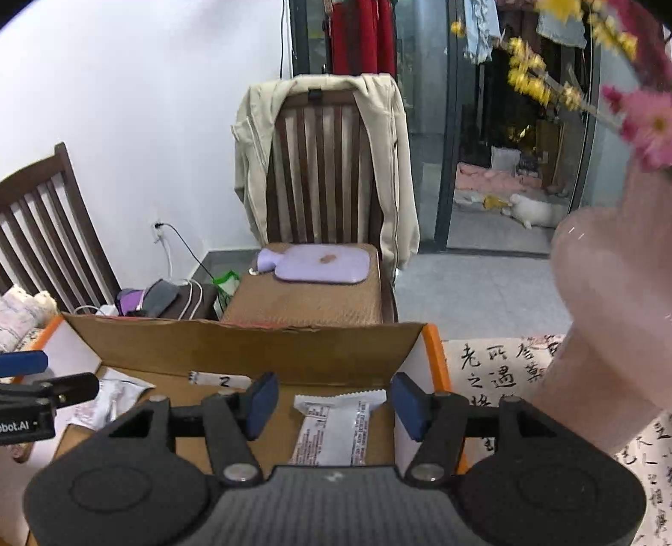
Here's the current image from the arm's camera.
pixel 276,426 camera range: 20.5 cm
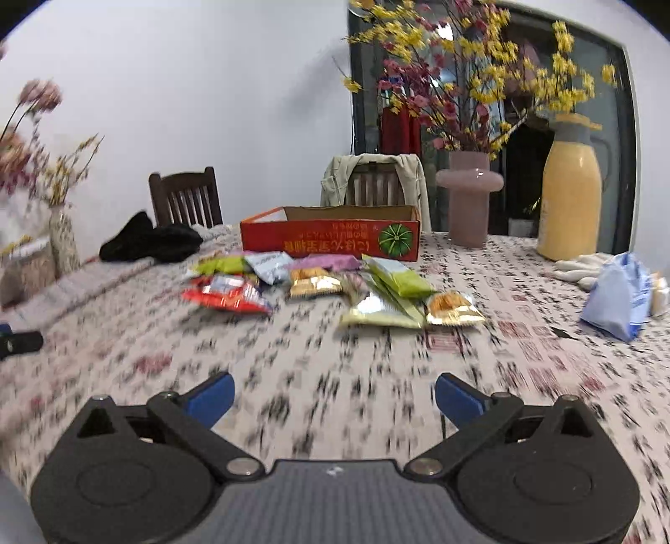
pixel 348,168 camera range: 139.3 cm
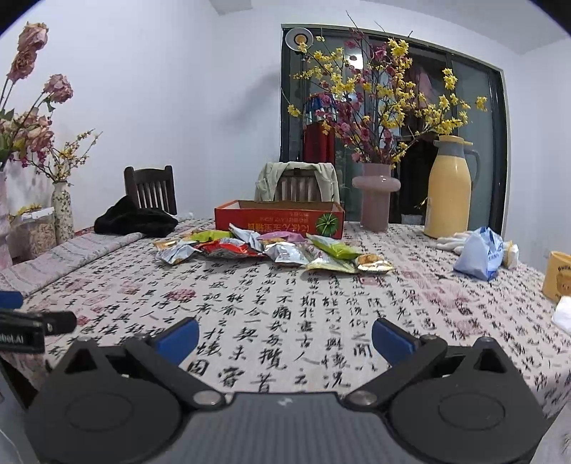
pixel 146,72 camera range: 98.3 cm
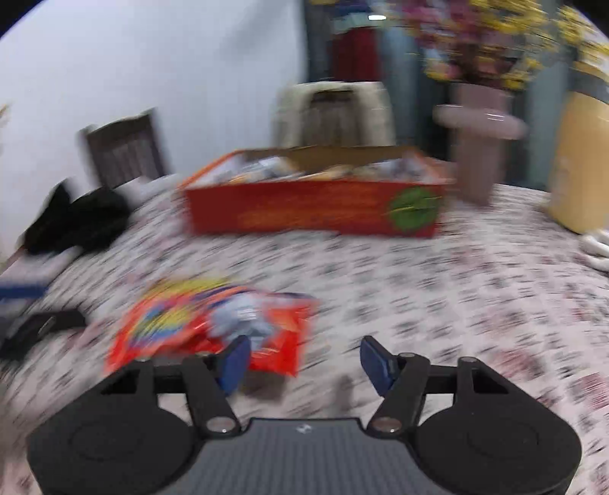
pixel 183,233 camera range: 37.0 cm
